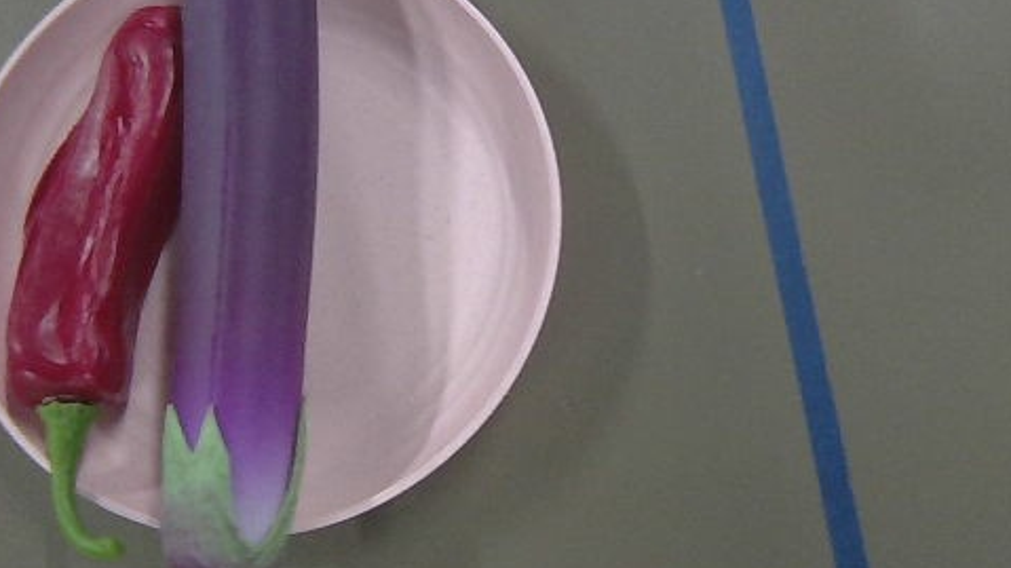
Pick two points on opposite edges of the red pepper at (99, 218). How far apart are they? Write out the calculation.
True size: about 15.8 cm
Edges: (53, 502), (134, 13)
Apparent size = sqrt((134 - 53)^2 + (502 - 13)^2) = 496 px
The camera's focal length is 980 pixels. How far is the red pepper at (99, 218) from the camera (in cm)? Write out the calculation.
Depth = focal length * true size / apparent size = 980 * 15.8 / 496 = 31.2 cm
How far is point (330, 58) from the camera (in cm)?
34.3
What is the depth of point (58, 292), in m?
0.30
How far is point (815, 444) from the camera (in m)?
0.31
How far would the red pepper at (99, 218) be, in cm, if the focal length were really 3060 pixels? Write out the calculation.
Depth = focal length * true size / apparent size = 3060 * 15.8 / 496 = 97.5 cm
